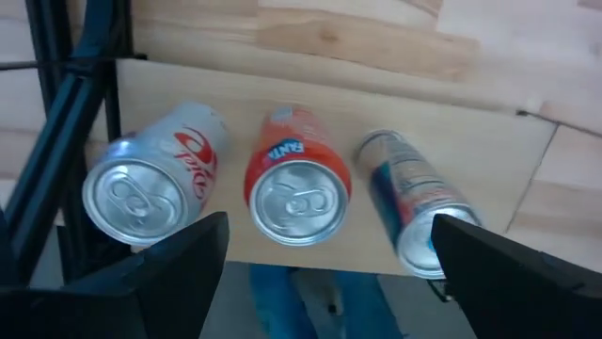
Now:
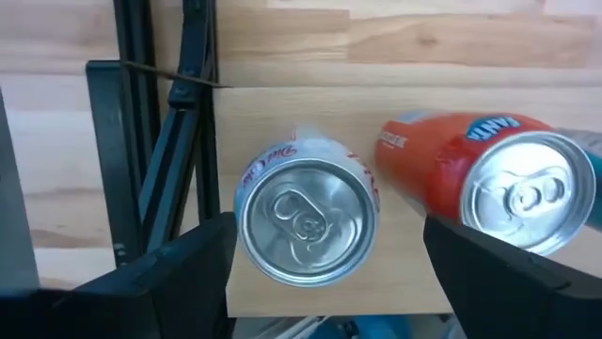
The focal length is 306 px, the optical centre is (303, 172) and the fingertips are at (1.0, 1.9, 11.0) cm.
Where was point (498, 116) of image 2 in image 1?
[296, 141]
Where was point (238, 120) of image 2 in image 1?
[140, 89]
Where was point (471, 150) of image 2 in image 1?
[264, 165]
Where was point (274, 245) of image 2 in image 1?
[112, 213]
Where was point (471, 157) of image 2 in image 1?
[262, 171]
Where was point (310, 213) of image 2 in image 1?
[137, 196]
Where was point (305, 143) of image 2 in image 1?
[142, 143]
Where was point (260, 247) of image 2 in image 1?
[102, 212]
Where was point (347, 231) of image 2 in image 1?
[167, 212]
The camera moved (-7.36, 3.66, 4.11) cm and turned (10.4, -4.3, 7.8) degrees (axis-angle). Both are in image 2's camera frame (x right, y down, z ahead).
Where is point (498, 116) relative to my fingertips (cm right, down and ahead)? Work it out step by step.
In image 1: (296, 141)
Lens distortion: small
Without the rotation = (296, 141) rotated by (-10.4, 4.3, -7.8) degrees = (319, 196)
Shift in x = 319 - 498 = -179 px
Pixels from centre = 319 - 303 = 16 px
Depth = (focal length * move right - pixels from centre * move ahead) / shift = (306 * (-7.36) - 16 * 4.11) / (-179) = (-2252.16 - 65.76) / (-179) = -2317.92 / (-179) = 12.9 cm
Right of the camera = (x - centre x) * depth / focal length = (498 - 303) * 12.9 / 306 = 8.2 cm
Down from the camera = (y - centre y) * depth / focal length = (116 - 172) * 12.9 / 306 = -2.4 cm
From the fingertips = (right, down, depth) - fingertips = (8.2, -2.4, 12.9) - (1.0, 1.9, 11.0) = (7.2, -4.3, 1.9) cm
Would the fingertips close on that exact spot? no
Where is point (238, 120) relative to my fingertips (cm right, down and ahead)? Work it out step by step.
In image 1: (140, 89)
Lens distortion: small
Without the rotation = (140, 89) rotated by (-10.4, 4.3, -7.8) degrees = (167, 168)
Shift in x = 167 - 238 = -71 px
Pixels from centre = 167 - 303 = -136 px
Depth = (focal length * move right - pixels from centre * move ahead) / shift = (306 * (-7.36) - (-136) * 4.11) / (-71) = (-2252.16 - (-558.96)) / (-71) = -1693.2 / (-71) = 23.8 cm
Right of the camera = (x - centre x) * depth / focal length = (238 - 303) * 23.8 / 306 = -5.1 cm
Down from the camera = (y - centre y) * depth / focal length = (120 - 172) * 23.8 / 306 = -4.0 cm
From the fingertips = (right, down, depth) - fingertips = (-5.1, -4.0, 23.8) - (1.0, 1.9, 11.0) = (-6.1, -5.9, 12.8) cm
Would the fingertips close on that exact spot? no
